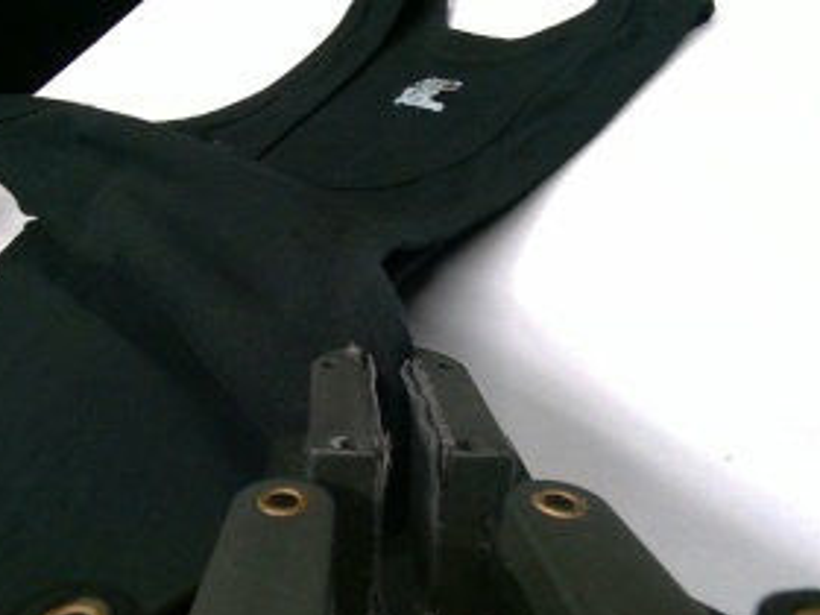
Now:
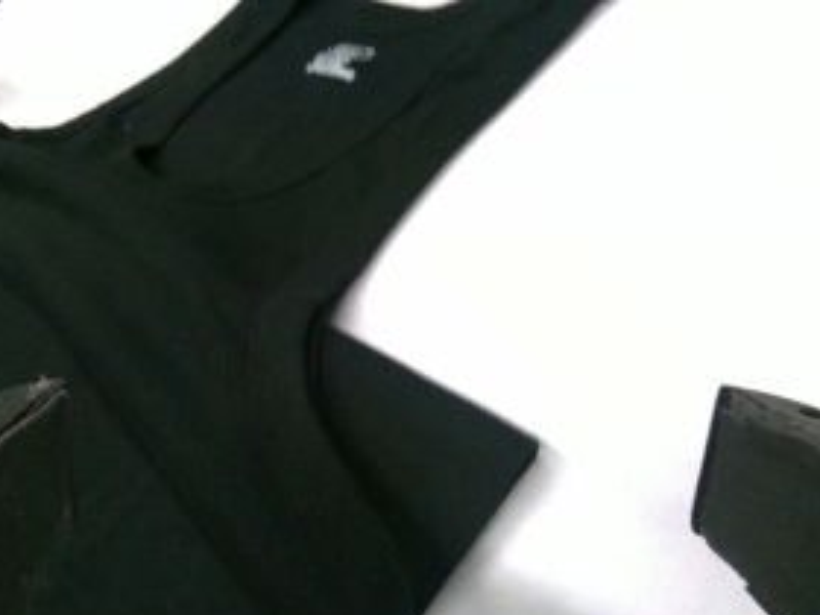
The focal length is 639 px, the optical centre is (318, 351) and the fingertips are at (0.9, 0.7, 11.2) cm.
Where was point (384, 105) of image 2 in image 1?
[475, 134]
